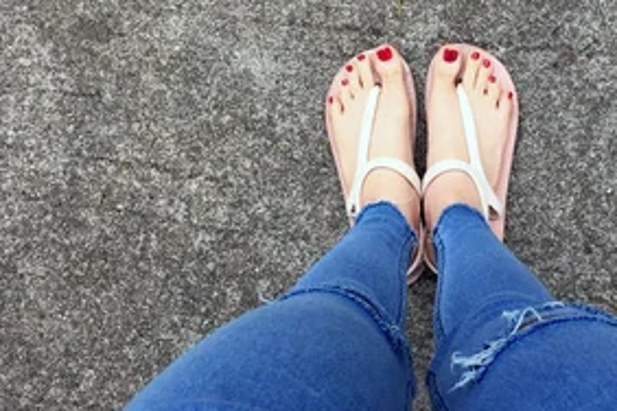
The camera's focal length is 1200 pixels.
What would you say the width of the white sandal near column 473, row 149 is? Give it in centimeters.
7.8 centimeters
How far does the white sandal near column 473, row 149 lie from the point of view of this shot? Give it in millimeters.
1195 millimeters
